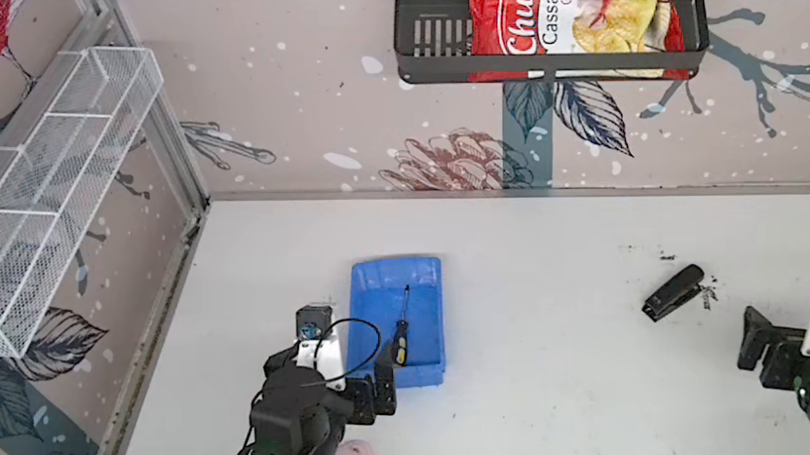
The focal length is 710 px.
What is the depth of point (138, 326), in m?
1.121
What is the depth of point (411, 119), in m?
1.161
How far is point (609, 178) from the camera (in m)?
1.256
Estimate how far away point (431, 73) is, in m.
0.940
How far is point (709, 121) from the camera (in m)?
1.177
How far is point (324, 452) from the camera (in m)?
0.684
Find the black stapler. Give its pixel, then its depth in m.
(683, 286), 1.060 m
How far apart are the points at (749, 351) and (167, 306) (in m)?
0.895
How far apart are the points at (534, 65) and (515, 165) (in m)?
0.350
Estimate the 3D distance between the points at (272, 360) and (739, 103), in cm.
82.6
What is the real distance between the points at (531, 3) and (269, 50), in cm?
42.5
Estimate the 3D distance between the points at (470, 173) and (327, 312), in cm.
57.9
